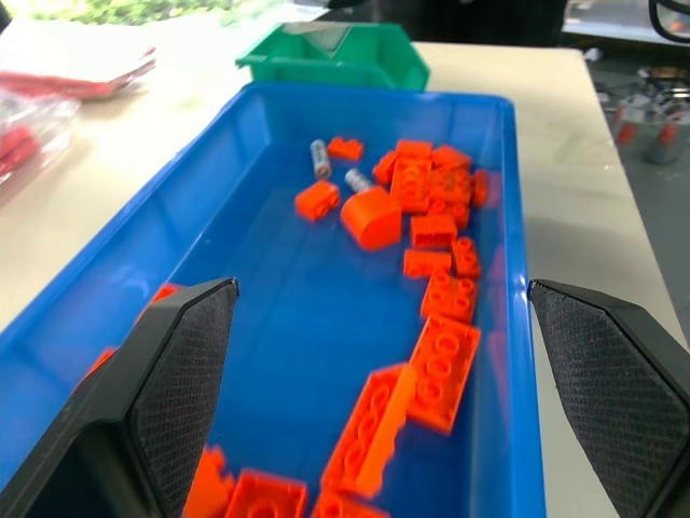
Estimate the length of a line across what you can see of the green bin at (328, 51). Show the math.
True size ≈ 17.2 cm
Endpoints: (253, 47), (421, 58)
Apparent size = √((421 - 253)² + (58 - 47)²) = 168 px
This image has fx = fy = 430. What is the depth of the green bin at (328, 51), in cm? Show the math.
Distance = focal length · true size / apparent size = 430 · 17.2 / 168 = 44.0 cm
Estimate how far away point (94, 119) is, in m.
0.485
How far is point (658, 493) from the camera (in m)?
0.061
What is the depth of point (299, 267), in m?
0.287
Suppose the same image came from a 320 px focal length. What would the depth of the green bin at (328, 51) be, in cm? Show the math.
Distance = focal length · true size / apparent size = 320 · 17.2 / 168 = 32.8 cm
